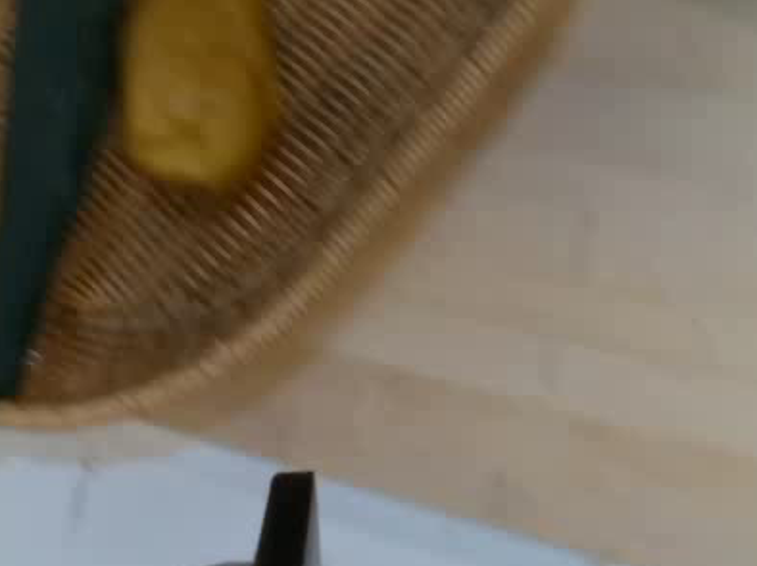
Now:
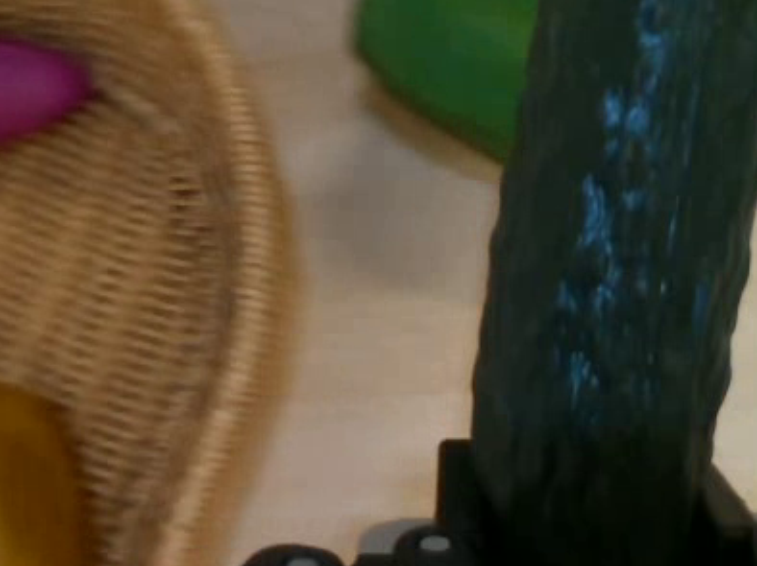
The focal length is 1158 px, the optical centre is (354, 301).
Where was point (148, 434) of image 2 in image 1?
[415, 63]
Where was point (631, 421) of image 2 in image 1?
out of view
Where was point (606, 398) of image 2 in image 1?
out of view
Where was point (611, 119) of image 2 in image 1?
out of view
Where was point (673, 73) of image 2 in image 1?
out of view
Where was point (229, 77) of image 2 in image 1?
out of view
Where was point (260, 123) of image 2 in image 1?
out of view
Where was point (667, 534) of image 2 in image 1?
out of view
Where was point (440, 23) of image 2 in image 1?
out of view
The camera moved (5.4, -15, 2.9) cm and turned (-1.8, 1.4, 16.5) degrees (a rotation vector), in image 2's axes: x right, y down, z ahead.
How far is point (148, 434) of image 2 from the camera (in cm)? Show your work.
Same point in image 1: (415, 63)
Lens distortion: small
With the camera's turn undone = (415, 63) rotated by (1.8, -1.4, -16.5) degrees = (312, 22)
Shift in y = 22 - 434 = -412 px
Pixels from centre = 22 - 301 = -279 px
Depth = (focal length × move down - pixels from centre × move ahead) / shift = (1158 × (-15) - (-279) × 2.9) / (-412) = (-17370 - (-809.1)) / (-412) = -16560.9 / (-412) = 40.2 cm
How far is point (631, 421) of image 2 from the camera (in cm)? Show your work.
Same point in image 1: out of view, so can't triangulate
Depth ≈ 14.6 cm
